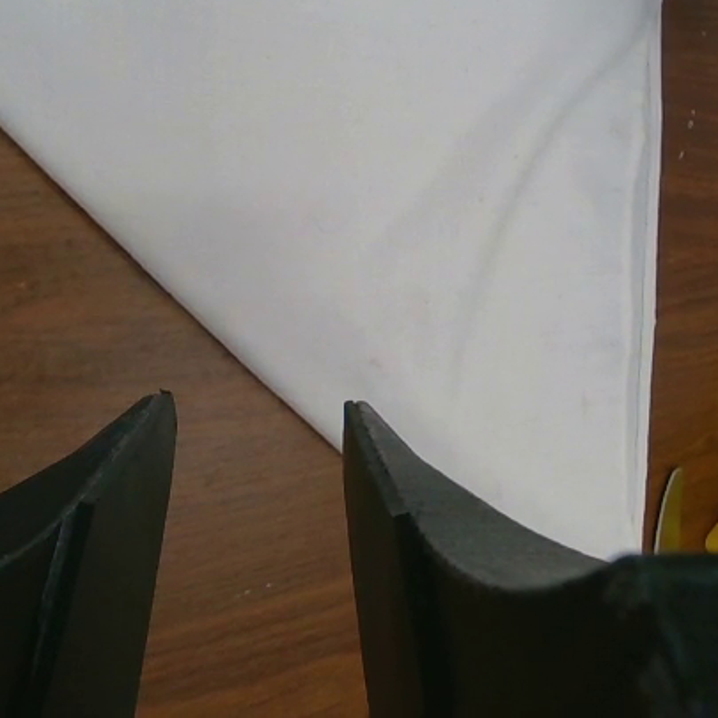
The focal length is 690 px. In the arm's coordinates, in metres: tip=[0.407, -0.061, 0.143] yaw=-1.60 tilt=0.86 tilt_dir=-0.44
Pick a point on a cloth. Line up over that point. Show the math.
Cloth: pixel (351, 101)
Spot straight below the gripper: (125, 337)
Gap right in the image: about 0.097 m
Gap up in the image: about 0.098 m
Image right, in the arm's axes = (cos(yaw), sin(yaw)) = (cos(-1.60), sin(-1.60)) = (-0.029, -1.000)
Image up, in the arm's axes = (-sin(yaw), cos(yaw)) = (1.000, -0.029)
Move = gap right * image right + gap up * image up = 0.097 * (-0.029, -1.000) + 0.098 * (1.000, -0.029) = (0.095, -0.100) m
Goal = tip + move = (0.407, -0.061) + (0.095, -0.100) = (0.502, -0.161) m
Length of the move = sqrt(0.095^2 + (-0.100)^2) = 0.138 m
Lined up to begin with (within 0.02 m)? 0.138 >= 0.02, so no
